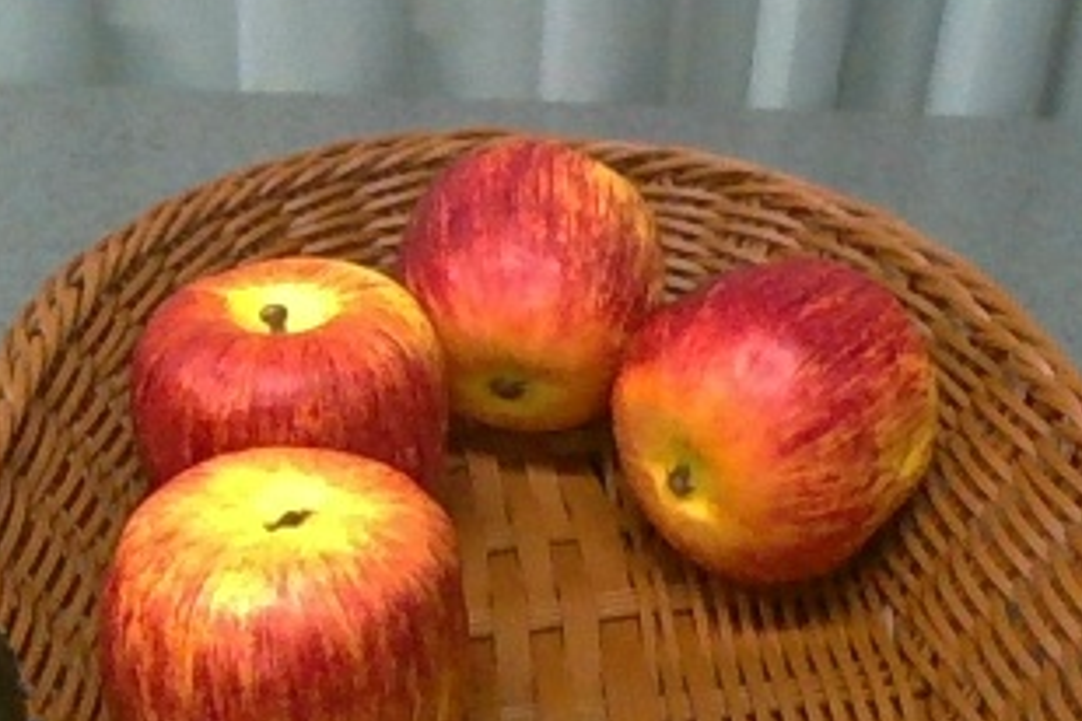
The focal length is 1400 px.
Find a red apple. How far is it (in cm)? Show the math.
Location: (533, 246)
Endpoints: (460, 414), (584, 152)
Apparent size = √((584 - 460)² + (414 - 152)²) = 290 px
Real size ≈ 7.5 cm
Depth = focal length · real size / apparent size = 1400 · 7.5 / 290 = 36.2 cm
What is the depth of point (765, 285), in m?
0.307
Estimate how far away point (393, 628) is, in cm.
23.6
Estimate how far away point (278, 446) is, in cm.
27.4
